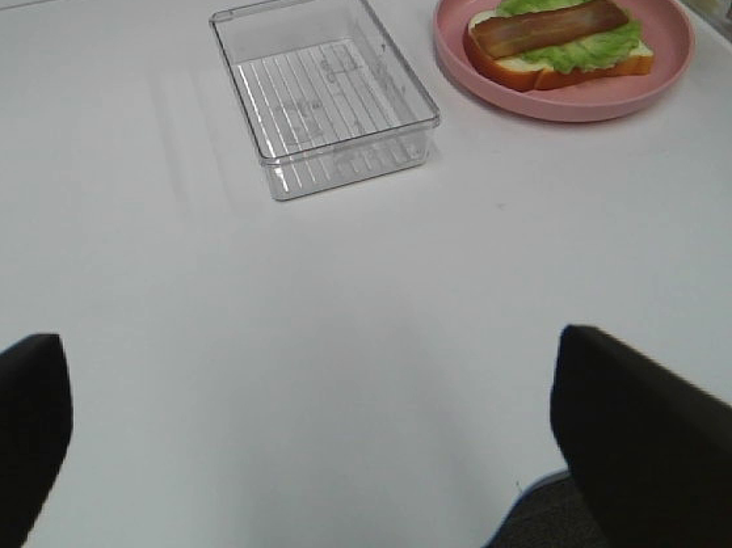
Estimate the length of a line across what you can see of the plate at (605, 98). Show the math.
Physical size ≈ 20.5 cm
Endpoints: (434, 39), (693, 39)
Apparent size = 693 - 434 = 259 px
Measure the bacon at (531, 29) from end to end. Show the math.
Physical size ≈ 12.4 cm
Endpoints: (478, 41), (620, 10)
Apparent size = √((620 - 478)² + (41 - 10)²) = 145 px
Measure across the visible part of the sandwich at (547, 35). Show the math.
Physical size ≈ 14.1 cm
Endpoints: (465, 49), (637, 22)
Apparent size = √((637 - 465)² + (49 - 22)²) = 174 px
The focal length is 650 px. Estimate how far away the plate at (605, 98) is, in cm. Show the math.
Depth = focal length × physical size / apparent size = 650 × 20.5 / 259 = 51.4 cm
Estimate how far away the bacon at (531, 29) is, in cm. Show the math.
Depth = focal length × physical size / apparent size = 650 × 12.4 / 145 = 55.6 cm
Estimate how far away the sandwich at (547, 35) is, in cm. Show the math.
Depth = focal length × physical size / apparent size = 650 × 14.1 / 174 = 52.7 cm
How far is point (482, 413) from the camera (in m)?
0.36
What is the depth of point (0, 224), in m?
0.47
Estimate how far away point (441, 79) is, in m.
0.56
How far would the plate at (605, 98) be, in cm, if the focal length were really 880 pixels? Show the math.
Depth = focal length × physical size / apparent size = 880 × 20.5 / 259 = 69.7 cm
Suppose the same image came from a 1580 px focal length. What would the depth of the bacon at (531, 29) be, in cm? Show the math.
Depth = focal length × physical size / apparent size = 1580 × 12.4 / 145 = 135.1 cm
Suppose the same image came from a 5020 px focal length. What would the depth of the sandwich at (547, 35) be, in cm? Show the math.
Depth = focal length × physical size / apparent size = 5020 × 14.1 / 174 = 406.8 cm
